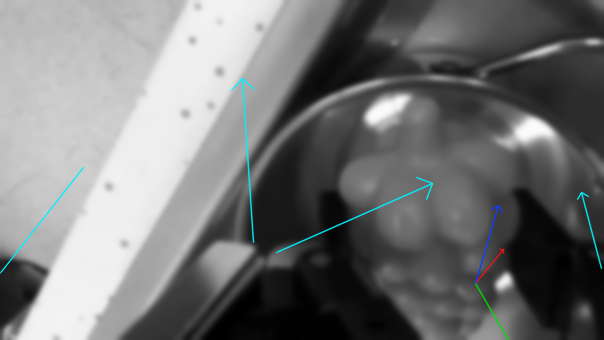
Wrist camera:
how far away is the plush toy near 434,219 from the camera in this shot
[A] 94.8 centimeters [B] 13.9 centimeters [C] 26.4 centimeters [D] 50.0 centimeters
B
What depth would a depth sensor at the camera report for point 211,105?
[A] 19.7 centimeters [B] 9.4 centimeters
A
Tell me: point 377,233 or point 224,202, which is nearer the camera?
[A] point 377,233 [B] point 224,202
A
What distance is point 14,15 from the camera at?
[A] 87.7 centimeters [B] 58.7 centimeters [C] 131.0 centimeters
A
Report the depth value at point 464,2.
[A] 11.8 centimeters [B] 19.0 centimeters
B
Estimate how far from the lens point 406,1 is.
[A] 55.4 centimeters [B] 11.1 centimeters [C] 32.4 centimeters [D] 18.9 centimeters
D
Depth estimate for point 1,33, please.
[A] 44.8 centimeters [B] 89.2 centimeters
B
